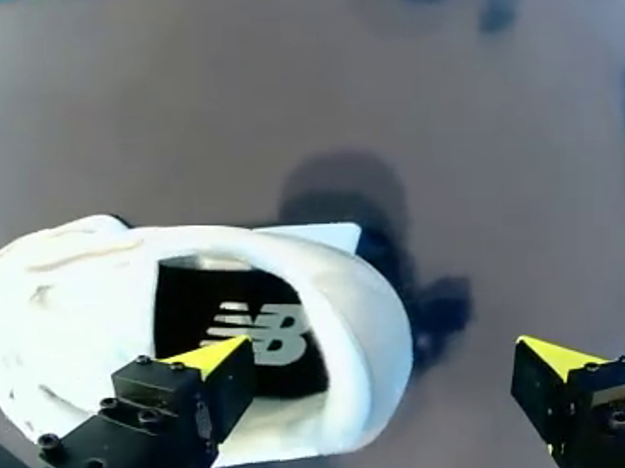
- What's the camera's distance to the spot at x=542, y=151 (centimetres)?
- approx. 19.6 cm
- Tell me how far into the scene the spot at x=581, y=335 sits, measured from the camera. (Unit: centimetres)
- approx. 19.0 cm
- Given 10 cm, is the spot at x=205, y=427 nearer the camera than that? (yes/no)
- yes
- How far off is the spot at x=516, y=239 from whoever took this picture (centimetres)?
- approx. 19.5 cm
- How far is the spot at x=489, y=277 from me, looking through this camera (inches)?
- approx. 7.7 in
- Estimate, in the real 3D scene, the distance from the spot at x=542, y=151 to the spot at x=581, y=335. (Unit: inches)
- approx. 5.2 in
